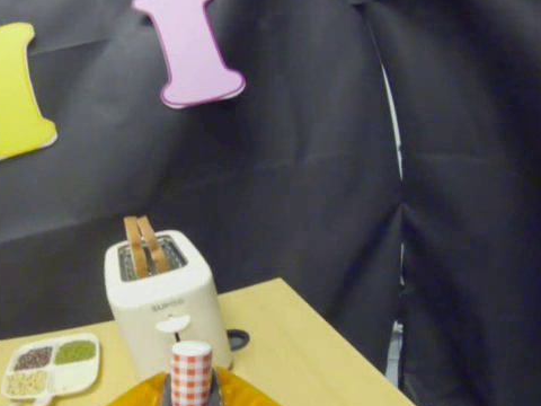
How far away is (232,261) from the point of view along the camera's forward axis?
2.409 feet

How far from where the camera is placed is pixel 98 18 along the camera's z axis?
563 millimetres

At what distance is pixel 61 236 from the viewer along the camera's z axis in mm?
589

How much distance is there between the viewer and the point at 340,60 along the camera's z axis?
75.2cm

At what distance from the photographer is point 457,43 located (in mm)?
569

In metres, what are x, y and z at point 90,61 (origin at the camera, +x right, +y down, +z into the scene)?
(-0.317, -0.315, 0.572)

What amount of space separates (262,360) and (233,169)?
1.349 ft

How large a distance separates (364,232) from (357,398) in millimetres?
537

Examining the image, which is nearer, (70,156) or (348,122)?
(70,156)

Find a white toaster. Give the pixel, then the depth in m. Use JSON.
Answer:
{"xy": [163, 301], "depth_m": 0.352}

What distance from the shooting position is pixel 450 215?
29.31 inches

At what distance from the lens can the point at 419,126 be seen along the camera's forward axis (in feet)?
2.49

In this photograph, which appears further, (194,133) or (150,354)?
(194,133)

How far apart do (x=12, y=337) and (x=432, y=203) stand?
38.85 inches

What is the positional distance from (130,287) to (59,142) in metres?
0.38

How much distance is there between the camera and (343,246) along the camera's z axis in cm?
83.2

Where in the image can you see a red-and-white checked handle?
(191, 379)

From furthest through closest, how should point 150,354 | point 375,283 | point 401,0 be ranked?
point 375,283 → point 401,0 → point 150,354

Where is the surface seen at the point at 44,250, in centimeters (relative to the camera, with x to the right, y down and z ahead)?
(-41.7, 9.9, 57.8)
